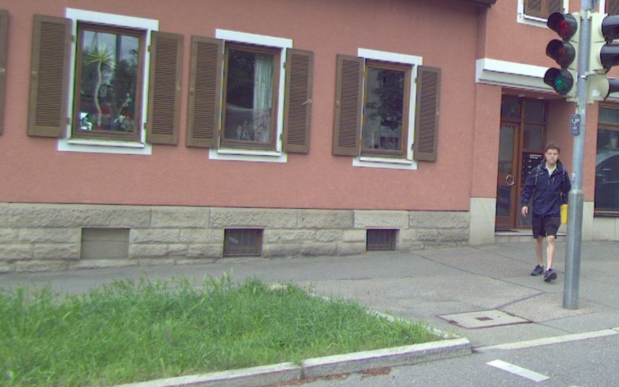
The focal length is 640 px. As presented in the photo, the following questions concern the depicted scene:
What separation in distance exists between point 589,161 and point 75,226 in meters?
8.94

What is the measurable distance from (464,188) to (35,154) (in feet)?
21.5

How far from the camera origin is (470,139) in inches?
432

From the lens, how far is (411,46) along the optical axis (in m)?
10.5

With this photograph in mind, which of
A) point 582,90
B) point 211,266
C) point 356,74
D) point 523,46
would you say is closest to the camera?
point 582,90

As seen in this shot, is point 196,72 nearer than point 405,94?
Yes

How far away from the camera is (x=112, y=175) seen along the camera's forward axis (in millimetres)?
9171

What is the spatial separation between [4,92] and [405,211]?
592 centimetres

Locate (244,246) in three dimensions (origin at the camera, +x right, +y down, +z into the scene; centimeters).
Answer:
(-94, 76, 998)

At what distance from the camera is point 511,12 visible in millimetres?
10848

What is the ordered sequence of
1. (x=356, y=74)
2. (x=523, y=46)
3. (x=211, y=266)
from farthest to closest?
(x=523, y=46)
(x=356, y=74)
(x=211, y=266)

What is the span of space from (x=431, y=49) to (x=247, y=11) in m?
3.14

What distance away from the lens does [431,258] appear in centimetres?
925

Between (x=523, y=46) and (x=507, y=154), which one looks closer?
(x=523, y=46)

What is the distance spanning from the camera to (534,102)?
12.9 metres

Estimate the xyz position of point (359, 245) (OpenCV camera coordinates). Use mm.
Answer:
(822, 792, 10335)

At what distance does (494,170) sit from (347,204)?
362cm

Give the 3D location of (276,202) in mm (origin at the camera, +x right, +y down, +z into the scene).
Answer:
(-475, 115, 9895)

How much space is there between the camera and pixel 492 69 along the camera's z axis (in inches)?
430

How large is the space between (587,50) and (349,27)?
4645 millimetres

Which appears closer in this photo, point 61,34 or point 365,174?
point 61,34

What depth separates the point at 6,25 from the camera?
28.4ft

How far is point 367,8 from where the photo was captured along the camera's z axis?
10229 millimetres
